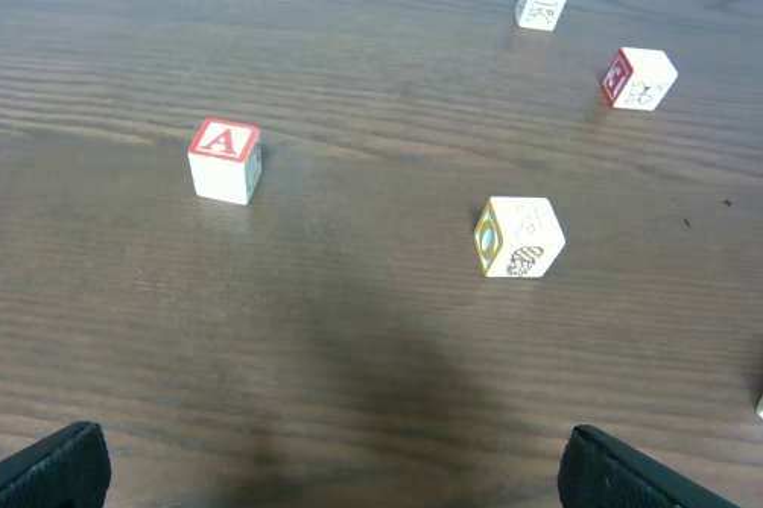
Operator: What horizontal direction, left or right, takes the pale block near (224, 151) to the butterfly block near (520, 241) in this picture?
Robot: Right
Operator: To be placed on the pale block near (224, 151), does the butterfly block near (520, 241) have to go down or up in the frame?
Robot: Up
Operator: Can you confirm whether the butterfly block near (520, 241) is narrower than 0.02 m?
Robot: No
